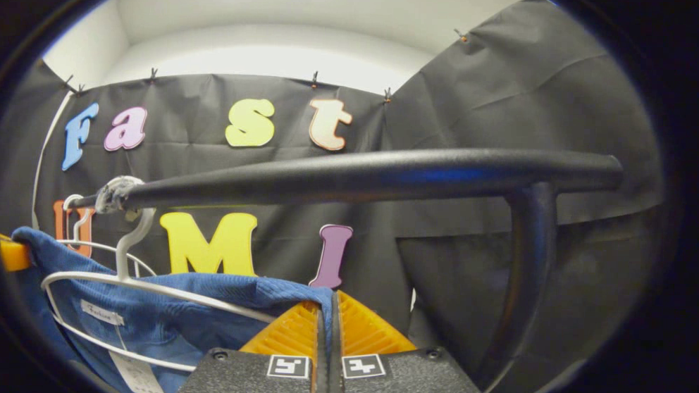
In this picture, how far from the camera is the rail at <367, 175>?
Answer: Roughly 0.062 m.
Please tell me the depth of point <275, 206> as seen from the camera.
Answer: Roughly 0.693 m.
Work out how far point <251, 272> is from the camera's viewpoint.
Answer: Roughly 0.620 m.
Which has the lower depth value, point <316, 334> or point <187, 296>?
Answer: Point <316, 334>.
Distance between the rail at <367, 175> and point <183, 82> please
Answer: Roughly 0.998 m.
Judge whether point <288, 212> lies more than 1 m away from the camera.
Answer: Nope.
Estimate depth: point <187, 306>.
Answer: Roughly 0.109 m.
